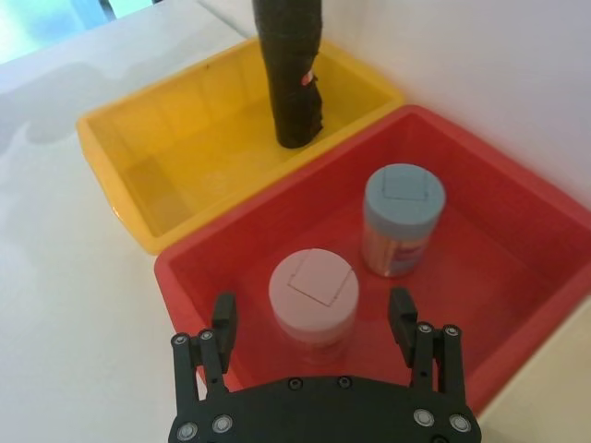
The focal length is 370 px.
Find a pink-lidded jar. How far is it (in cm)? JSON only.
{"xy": [314, 291], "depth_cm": 20.0}
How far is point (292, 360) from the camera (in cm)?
26.0
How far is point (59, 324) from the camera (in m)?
0.29
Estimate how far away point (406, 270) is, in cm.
27.8
